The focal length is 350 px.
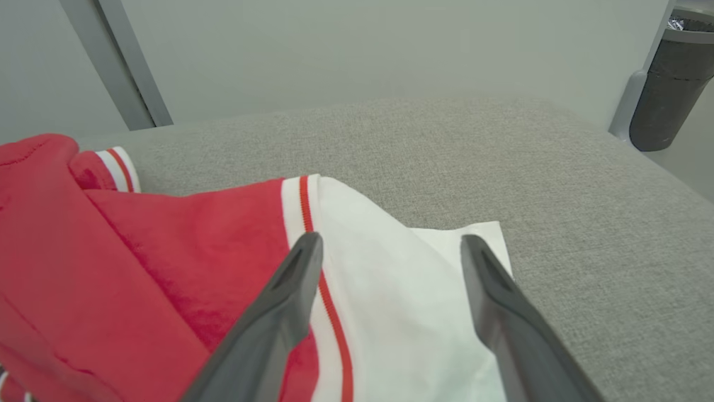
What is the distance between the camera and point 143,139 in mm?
321

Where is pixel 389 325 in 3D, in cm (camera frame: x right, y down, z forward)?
(1.2, 4.5, 12.3)

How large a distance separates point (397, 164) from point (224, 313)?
15.9 cm

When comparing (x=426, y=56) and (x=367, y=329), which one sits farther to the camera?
(x=426, y=56)

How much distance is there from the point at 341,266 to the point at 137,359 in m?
0.07

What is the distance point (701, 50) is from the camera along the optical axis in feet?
2.31

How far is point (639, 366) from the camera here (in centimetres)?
13.0

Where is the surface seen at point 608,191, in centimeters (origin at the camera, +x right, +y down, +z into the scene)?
(16.6, -0.6, 21.8)

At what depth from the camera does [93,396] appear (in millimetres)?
109

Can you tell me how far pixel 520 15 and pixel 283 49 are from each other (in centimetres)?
42.4

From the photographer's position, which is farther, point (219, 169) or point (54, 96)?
point (54, 96)

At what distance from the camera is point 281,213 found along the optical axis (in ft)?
0.50

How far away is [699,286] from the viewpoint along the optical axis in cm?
15.8

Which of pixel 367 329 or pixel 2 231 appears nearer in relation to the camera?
pixel 367 329

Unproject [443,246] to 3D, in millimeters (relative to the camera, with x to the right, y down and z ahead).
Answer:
(45, 24, 177)

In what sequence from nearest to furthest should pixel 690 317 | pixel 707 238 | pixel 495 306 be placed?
pixel 495 306, pixel 690 317, pixel 707 238

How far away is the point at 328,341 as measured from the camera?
0.13 m

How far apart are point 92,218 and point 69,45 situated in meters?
0.56

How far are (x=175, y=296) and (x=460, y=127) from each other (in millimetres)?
245

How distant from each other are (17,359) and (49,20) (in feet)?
1.96

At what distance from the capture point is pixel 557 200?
0.692 ft

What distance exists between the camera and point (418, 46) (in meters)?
0.62

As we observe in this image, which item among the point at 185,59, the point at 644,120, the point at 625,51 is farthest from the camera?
the point at 644,120
